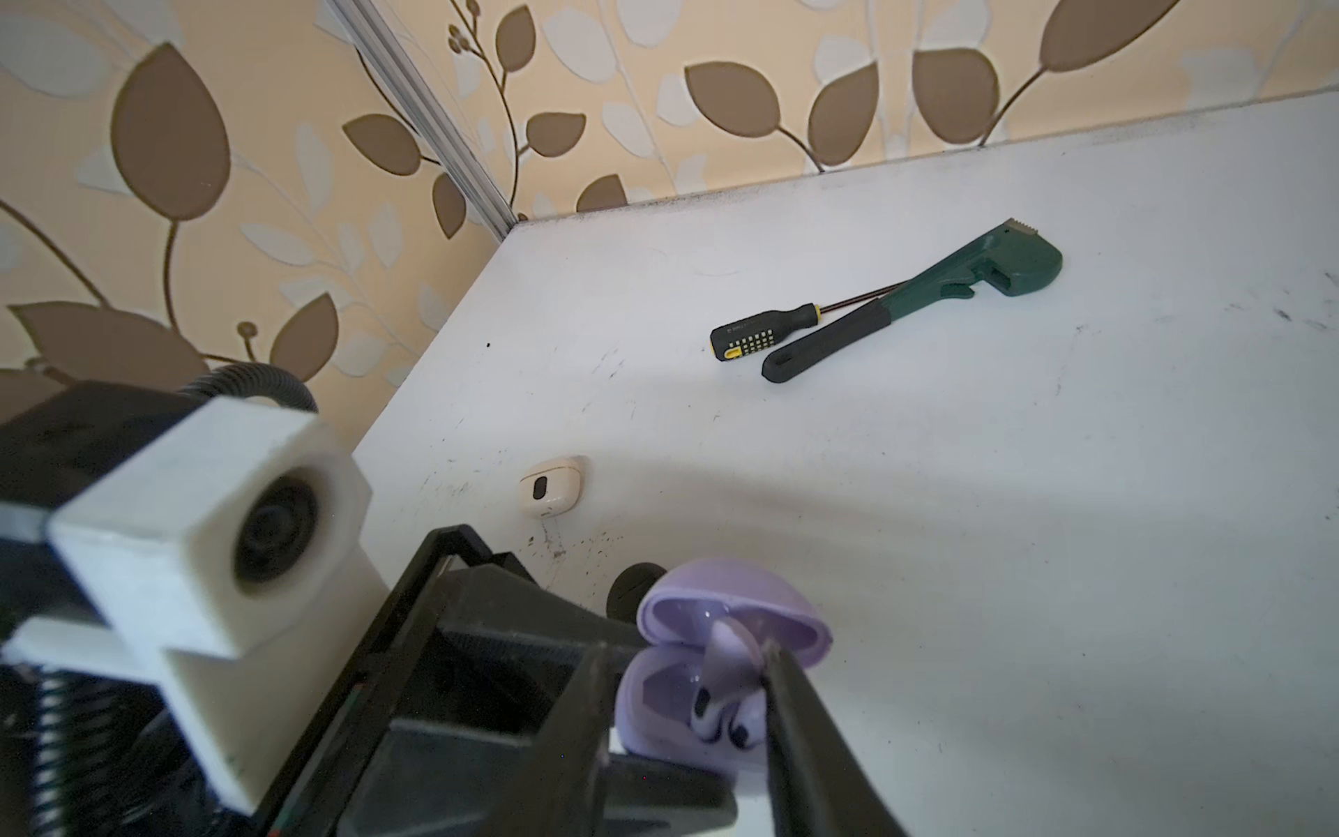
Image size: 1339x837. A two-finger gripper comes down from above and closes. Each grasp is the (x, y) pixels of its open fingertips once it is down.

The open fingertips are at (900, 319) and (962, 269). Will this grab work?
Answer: No

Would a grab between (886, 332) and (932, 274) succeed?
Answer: No

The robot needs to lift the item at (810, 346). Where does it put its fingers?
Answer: [[893, 276], [929, 331]]

